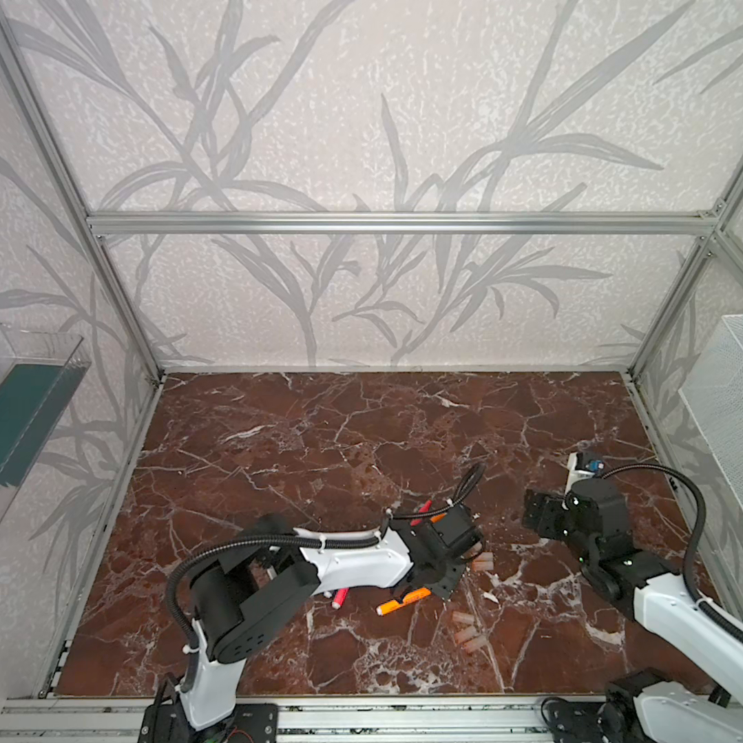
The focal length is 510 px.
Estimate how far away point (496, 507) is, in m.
1.001
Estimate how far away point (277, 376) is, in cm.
123.2
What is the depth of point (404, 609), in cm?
87.3
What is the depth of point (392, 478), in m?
1.044
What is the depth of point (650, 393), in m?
1.250
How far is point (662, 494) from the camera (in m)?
1.024
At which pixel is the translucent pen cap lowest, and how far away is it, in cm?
(468, 635), 83.9 cm
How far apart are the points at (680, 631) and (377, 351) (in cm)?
86.2
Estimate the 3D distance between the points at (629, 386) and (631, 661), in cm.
66.3
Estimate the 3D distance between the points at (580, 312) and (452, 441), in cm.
42.6
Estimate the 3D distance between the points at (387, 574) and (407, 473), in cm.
44.5
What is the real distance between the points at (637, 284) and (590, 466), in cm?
55.7
